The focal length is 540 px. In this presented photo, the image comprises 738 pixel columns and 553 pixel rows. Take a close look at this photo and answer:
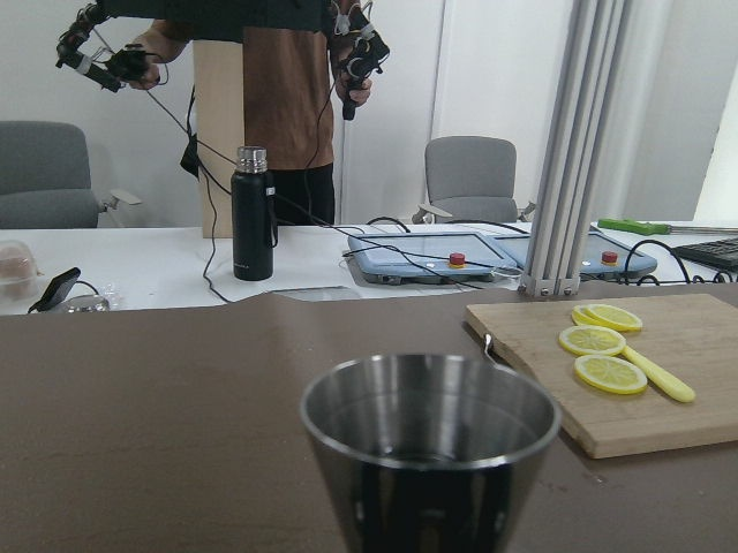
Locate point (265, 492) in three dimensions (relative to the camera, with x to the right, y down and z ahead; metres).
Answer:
(-0.066, 0.135, 0.340)

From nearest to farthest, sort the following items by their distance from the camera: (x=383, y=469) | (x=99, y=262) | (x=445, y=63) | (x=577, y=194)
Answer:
(x=383, y=469) < (x=577, y=194) < (x=99, y=262) < (x=445, y=63)

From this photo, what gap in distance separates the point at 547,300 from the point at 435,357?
443 mm

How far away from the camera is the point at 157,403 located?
1.382ft

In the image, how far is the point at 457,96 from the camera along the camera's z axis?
8.387 ft

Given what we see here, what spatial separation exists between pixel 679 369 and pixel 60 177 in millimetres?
2131

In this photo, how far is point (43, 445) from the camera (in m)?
0.37

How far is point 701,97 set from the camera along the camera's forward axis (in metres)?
2.20

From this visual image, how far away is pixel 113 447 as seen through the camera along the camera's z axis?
37.2 cm

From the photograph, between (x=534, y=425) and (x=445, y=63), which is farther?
(x=445, y=63)

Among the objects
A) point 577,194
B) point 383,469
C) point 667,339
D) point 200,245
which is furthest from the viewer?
point 200,245

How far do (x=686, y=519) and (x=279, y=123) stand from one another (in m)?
1.32

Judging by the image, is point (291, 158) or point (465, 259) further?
point (291, 158)

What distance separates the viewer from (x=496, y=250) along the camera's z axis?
108.0cm

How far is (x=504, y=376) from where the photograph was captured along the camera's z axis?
0.23 metres

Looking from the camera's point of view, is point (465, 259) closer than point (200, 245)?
Yes

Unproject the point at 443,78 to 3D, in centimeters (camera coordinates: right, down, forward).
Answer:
(34.4, -93.8, 250.4)

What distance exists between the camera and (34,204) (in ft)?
6.34

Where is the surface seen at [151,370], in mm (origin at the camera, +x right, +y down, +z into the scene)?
(-190, 79, 467)

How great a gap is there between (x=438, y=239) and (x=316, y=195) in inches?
20.92

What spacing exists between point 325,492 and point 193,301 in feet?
1.92

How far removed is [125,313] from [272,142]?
98.3 centimetres

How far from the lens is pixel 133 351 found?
49.5 centimetres
